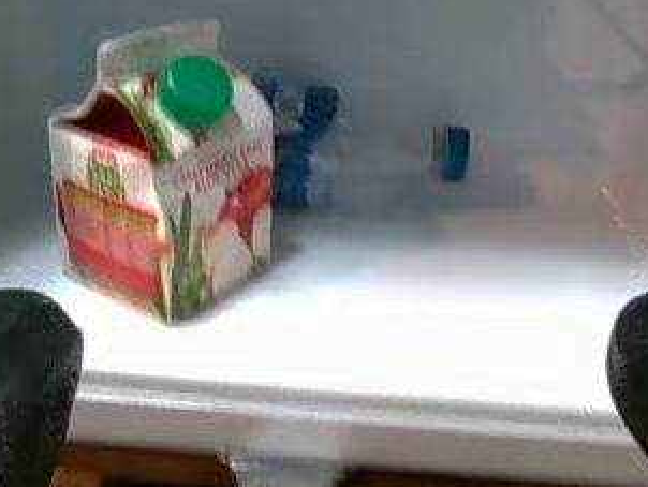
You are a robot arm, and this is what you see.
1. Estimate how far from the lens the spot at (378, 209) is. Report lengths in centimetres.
45.8 centimeters
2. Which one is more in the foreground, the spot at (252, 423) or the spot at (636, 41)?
the spot at (252, 423)
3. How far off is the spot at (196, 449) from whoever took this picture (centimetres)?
33.3 centimeters
